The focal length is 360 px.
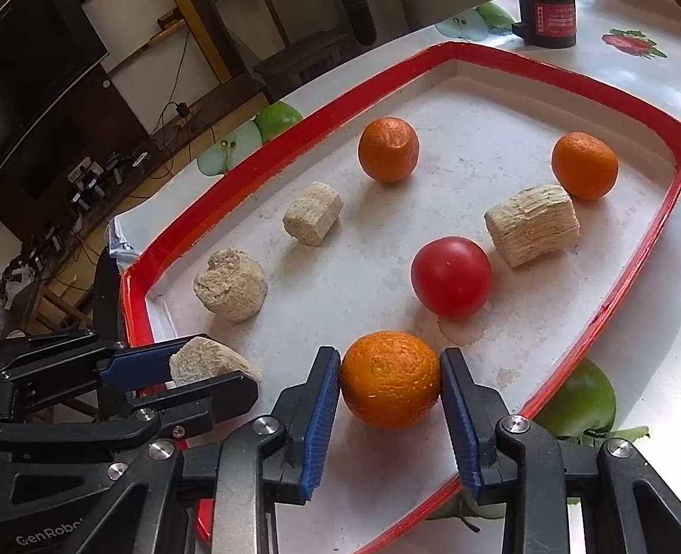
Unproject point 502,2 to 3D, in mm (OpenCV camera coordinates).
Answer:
(168, -304, 279)

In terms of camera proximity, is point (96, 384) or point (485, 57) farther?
point (485, 57)

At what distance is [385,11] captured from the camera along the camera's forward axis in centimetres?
150.5

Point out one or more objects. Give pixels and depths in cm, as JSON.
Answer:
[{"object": "dark jar", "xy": [548, 13], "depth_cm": 21.7}, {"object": "orange", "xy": [389, 379], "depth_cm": 10.9}]

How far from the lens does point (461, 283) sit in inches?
4.97

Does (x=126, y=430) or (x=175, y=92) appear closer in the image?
(x=126, y=430)

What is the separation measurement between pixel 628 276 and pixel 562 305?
35 millimetres

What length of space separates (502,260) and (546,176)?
6.2 centimetres

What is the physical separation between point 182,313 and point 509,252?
0.18m

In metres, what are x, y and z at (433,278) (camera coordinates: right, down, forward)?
(0.035, 0.001, 0.131)

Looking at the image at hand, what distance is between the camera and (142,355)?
0.14 m

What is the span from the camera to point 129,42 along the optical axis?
1.34 metres

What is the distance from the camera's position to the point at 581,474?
2.30 inches

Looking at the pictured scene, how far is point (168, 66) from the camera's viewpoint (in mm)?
1540

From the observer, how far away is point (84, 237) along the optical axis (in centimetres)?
144.3

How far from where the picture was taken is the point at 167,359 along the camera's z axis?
14.8 cm

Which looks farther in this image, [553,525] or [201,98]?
[201,98]

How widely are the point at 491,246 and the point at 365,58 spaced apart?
0.22m
